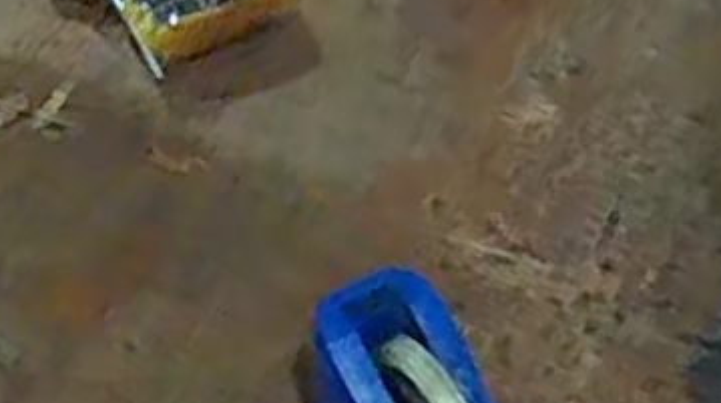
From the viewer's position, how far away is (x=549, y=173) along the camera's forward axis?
0.814 metres

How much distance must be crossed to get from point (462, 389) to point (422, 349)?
0.031 m

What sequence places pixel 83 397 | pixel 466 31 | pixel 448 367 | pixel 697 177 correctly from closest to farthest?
pixel 448 367, pixel 83 397, pixel 697 177, pixel 466 31

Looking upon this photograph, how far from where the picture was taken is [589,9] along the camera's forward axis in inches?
35.49

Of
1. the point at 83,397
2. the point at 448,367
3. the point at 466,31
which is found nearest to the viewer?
the point at 448,367

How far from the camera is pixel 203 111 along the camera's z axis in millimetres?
859

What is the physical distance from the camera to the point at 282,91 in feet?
2.858

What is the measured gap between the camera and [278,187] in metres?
0.805

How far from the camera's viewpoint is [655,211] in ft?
2.585

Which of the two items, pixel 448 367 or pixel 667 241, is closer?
pixel 448 367

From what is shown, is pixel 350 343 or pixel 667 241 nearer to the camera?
pixel 350 343

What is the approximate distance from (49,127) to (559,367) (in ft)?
1.329

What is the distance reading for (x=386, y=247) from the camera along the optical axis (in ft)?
2.518

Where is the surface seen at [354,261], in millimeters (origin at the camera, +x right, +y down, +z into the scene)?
(-4, 39, 757)

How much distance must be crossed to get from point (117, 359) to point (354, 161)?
0.217m

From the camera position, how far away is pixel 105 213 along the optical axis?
0.799m

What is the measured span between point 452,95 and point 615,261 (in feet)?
0.586

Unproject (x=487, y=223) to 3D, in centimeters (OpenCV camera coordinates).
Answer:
(8.3, 1.5, 78.4)

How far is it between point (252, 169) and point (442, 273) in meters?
0.158

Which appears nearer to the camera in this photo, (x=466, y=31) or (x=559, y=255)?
(x=559, y=255)

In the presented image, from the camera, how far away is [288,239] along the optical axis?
77.4cm

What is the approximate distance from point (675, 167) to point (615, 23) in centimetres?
13.4

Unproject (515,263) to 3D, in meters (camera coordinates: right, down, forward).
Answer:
(0.099, 0.040, 0.763)
